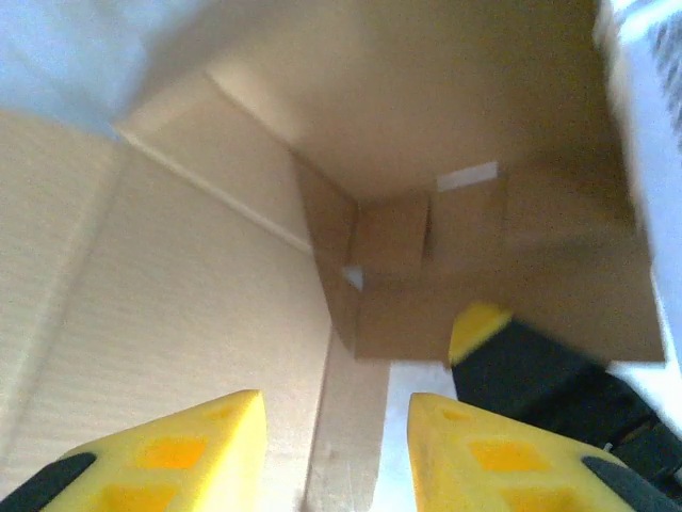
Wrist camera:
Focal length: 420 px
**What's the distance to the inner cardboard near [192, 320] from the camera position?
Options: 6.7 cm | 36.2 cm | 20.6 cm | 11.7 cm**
20.6 cm

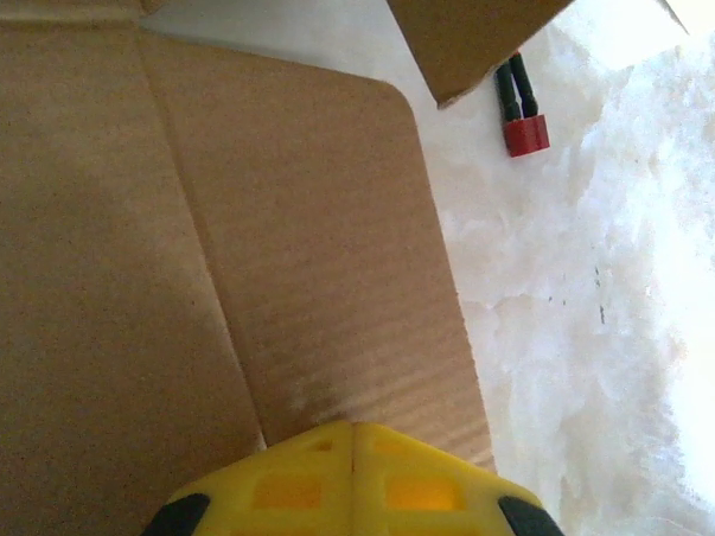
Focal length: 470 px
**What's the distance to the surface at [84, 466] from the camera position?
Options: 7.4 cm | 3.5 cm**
7.4 cm

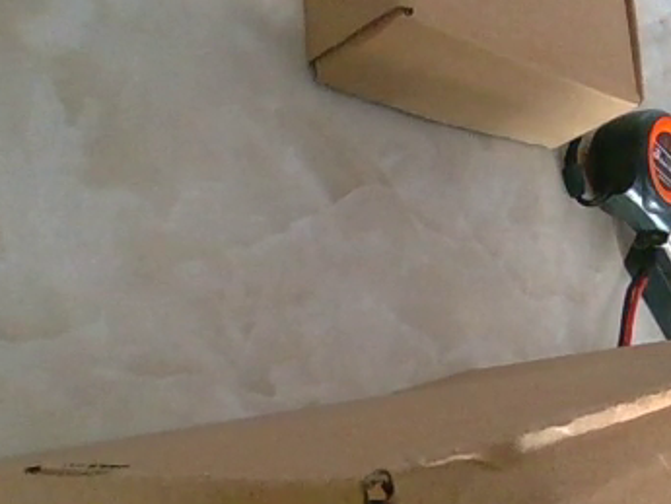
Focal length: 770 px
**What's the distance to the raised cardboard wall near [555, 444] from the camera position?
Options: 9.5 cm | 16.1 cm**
9.5 cm

